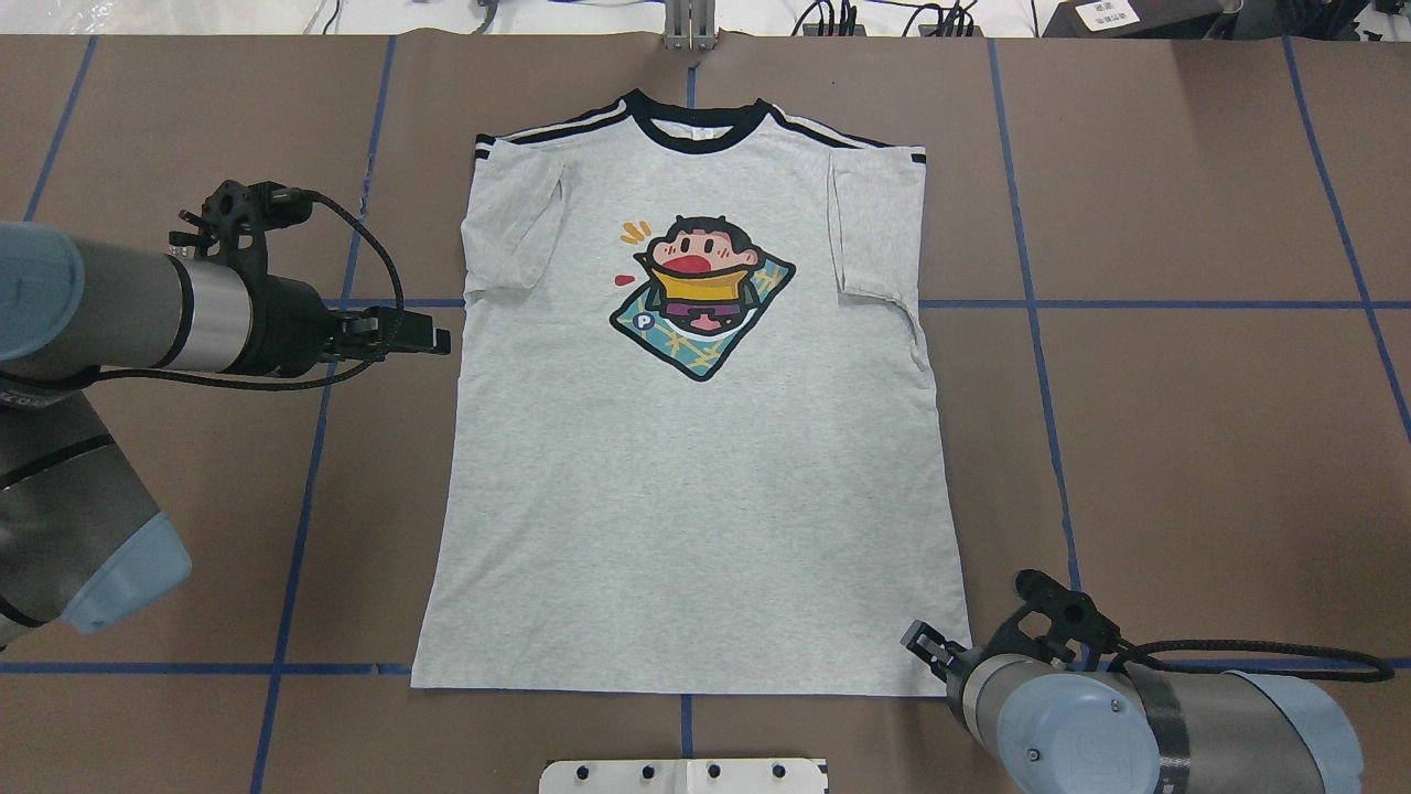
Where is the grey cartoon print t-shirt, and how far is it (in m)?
(692, 440), 0.839 m
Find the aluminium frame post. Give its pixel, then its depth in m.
(689, 24), 0.988 m
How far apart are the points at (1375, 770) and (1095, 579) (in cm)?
29.7
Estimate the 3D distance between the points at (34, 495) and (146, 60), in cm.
82.5
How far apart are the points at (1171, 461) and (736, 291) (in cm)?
51.1
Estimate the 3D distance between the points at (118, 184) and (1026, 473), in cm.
112.4
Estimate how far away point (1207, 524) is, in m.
0.819
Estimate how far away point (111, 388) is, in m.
0.855
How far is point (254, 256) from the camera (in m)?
0.528
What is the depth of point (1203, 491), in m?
0.826
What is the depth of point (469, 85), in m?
1.015
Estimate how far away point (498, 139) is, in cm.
97.1
